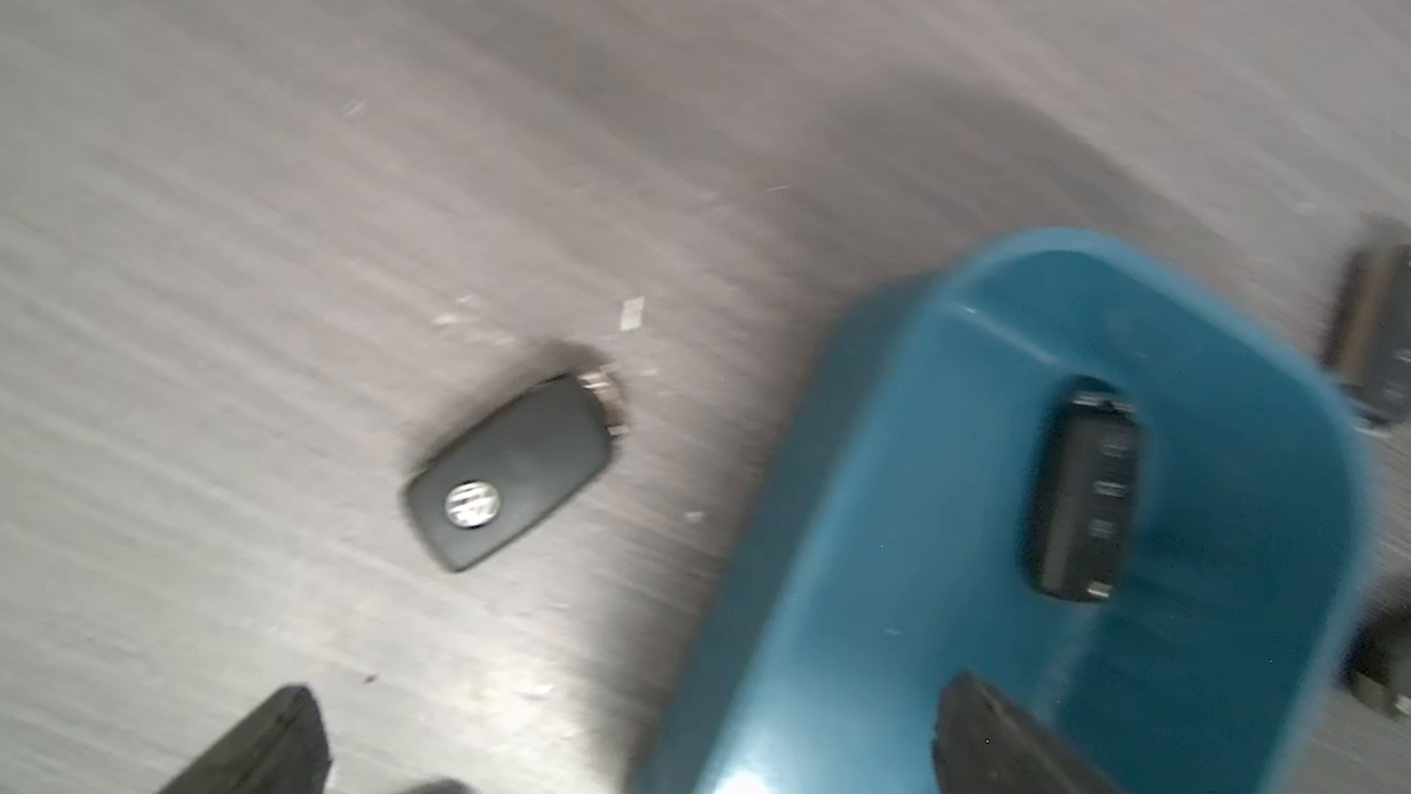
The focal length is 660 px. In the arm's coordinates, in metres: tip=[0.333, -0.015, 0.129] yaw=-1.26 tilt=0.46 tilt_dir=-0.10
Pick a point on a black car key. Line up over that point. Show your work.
Black car key: pixel (504, 474)
Where the gripper would land: (552, 514)
Error right in the picture ≈ -0.014 m
Error up in the picture ≈ 0.012 m
Picture right, in the arm's axes = (cos(yaw), sin(yaw)) = (cos(-1.26), sin(-1.26)) = (0.306, -0.952)
Picture up, in the arm's axes = (-sin(yaw), cos(yaw)) = (0.952, 0.306)
Move = error right × picture right + error up × picture up = -0.014 × (0.306, -0.952) + 0.012 × (0.952, 0.306) = (0.007, 0.017) m
Target = tip + move = (0.333, -0.015) + (0.007, 0.017) = (0.340, 0.002) m
Distance to move = √(0.007² + 0.017²) = 0.018 m
Lined up before the move (within 0.02 m)? 0.018 < 0.02, so yes
